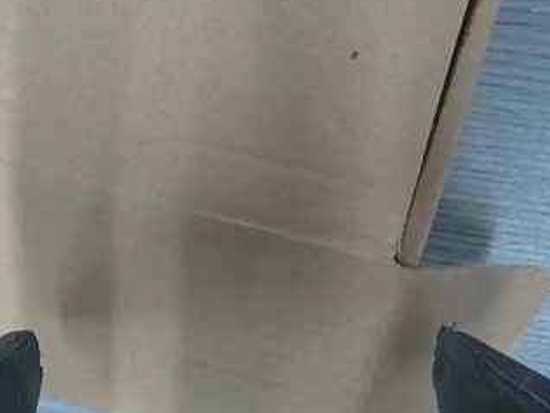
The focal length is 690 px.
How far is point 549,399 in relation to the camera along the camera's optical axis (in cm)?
10.0

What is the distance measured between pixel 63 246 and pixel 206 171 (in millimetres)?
36

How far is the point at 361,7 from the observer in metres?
0.14

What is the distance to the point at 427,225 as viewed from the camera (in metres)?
0.14

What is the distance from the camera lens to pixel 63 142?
0.14m

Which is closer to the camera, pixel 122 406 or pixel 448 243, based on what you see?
pixel 122 406

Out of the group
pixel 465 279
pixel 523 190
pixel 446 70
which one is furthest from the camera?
pixel 523 190

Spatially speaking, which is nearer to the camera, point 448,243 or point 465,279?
point 465,279

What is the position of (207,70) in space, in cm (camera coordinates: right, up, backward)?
(-1.4, 2.7, -14.0)

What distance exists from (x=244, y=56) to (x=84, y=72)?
34 mm

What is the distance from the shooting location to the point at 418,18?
0.442 feet

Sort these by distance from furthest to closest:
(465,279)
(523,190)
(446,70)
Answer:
(523,190), (465,279), (446,70)

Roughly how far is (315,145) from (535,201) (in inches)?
3.45

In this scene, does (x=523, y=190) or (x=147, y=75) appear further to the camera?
(x=523, y=190)

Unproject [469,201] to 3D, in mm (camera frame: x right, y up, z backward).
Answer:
(55, 1, -199)

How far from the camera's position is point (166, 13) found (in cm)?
13.9

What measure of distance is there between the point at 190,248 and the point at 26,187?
38 millimetres

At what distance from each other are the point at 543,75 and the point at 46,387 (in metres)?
0.15

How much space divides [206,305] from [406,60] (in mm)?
65

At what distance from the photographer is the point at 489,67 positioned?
19.4 cm

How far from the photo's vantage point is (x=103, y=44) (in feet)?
0.46

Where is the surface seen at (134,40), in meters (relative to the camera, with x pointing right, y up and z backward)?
(-0.029, 0.033, -0.140)

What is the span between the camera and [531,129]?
195mm
